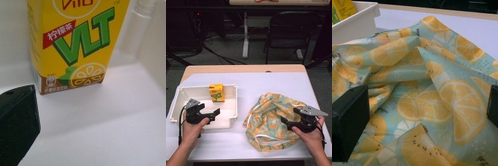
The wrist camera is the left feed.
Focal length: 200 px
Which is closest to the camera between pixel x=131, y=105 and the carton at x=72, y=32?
the carton at x=72, y=32
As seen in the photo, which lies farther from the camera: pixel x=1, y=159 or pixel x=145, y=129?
pixel x=145, y=129
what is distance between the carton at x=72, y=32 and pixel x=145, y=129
~10.8 cm
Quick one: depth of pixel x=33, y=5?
~15.0 cm
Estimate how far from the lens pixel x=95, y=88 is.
~20.8 cm
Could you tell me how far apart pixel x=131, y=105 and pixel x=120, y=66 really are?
~5.7 cm
